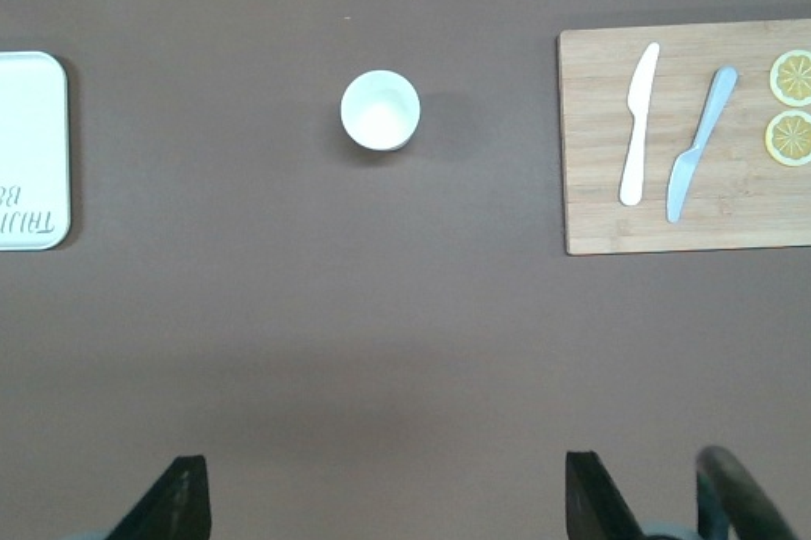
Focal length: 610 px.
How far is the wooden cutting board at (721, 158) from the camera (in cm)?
64.8
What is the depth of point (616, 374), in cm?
65.5
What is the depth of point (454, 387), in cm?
66.2
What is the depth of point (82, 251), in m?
0.676
